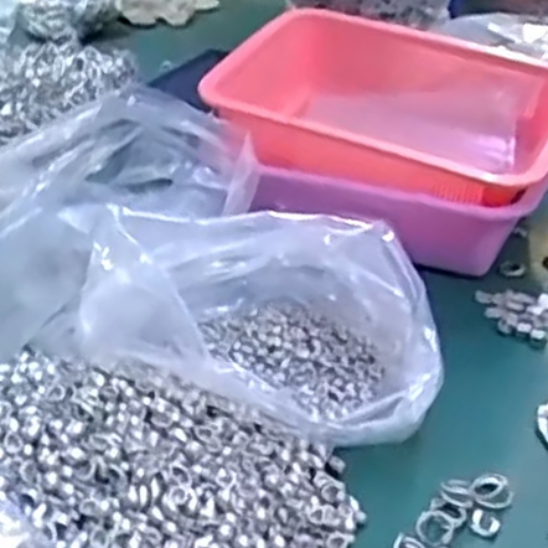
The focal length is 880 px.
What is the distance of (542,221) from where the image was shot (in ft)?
2.58

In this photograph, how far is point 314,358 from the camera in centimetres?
62.3

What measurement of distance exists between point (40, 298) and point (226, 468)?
271 mm

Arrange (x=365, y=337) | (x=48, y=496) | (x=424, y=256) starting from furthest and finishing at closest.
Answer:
(x=424, y=256), (x=365, y=337), (x=48, y=496)

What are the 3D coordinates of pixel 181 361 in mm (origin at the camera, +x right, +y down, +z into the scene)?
(-58, 55, 547)

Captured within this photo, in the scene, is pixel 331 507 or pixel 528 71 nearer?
pixel 331 507

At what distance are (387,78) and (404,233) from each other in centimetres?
19.7

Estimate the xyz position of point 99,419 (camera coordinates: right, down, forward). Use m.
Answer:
(-0.100, 0.084, 0.501)

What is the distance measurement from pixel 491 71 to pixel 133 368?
450mm

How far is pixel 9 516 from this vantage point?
0.44 meters

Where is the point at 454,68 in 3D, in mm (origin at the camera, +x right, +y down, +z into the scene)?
(164, -186, 810)

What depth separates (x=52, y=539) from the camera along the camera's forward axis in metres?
0.44

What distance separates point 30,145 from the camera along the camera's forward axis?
2.367ft

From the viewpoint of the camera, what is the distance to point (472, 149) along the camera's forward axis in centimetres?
81.2

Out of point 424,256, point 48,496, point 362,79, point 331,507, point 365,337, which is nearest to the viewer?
point 48,496

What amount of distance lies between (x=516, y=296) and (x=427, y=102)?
0.23 m

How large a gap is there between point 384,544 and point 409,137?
0.47m

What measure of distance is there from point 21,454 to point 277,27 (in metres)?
0.50

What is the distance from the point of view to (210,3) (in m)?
1.38

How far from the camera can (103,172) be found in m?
0.82

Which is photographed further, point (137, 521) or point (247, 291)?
point (247, 291)

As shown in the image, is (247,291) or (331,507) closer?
(331,507)

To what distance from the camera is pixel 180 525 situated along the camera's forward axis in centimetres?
46.9
